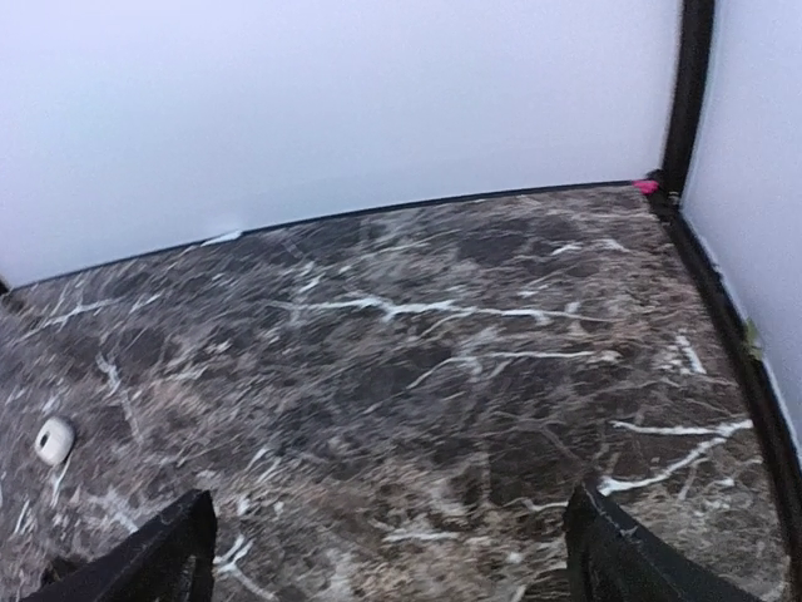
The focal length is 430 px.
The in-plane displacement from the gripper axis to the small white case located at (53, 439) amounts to 13.7 inches left and 7.3 inches down.
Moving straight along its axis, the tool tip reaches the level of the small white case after 7.0 inches.
